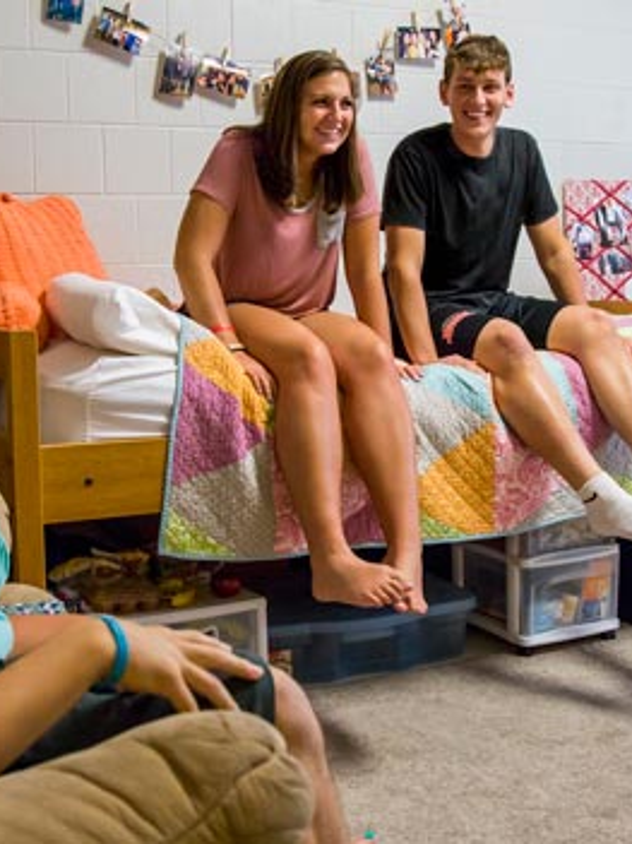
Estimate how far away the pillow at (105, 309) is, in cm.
244.7
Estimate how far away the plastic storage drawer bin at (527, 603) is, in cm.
305.9
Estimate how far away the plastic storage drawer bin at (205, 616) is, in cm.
258.8
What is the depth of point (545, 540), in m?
3.020
